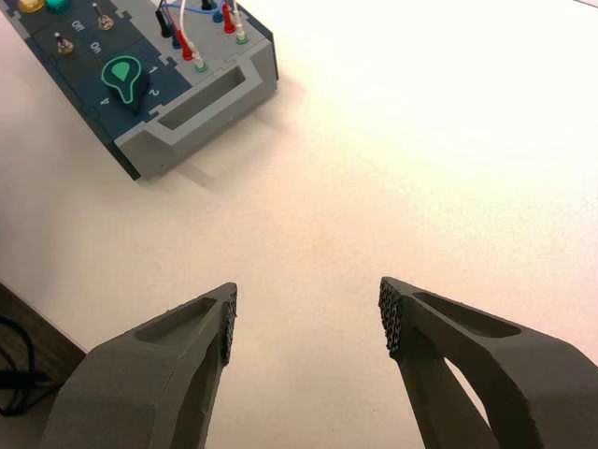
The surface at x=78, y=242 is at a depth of 45 centimetres.
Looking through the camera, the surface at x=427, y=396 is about 11 centimetres away.
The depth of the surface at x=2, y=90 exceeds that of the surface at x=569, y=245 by 12 centimetres.
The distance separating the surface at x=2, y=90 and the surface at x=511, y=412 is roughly 69 centimetres.
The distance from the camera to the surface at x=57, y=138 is 50 centimetres.
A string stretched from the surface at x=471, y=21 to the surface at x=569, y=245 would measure 32 centimetres.
